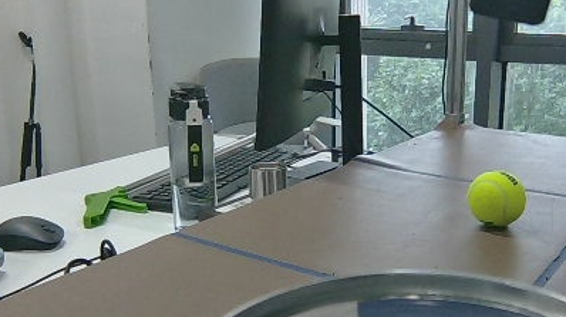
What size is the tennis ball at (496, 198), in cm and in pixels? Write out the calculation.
Real size ≈ 6.5 cm
Opposite edges: (468, 198), (525, 198)
Size in the image = 525 - 468 = 57 px
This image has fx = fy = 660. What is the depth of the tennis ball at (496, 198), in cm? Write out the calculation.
Distance from the camera = focal length × real size / size in the image = 660 × 6.5 / 57 = 75.3 cm
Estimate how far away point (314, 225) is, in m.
0.796
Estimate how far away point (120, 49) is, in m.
2.347
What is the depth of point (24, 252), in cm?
97.2
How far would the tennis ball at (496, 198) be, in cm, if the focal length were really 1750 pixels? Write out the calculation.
Distance from the camera = focal length × real size / size in the image = 1750 × 6.5 / 57 = 199.6 cm
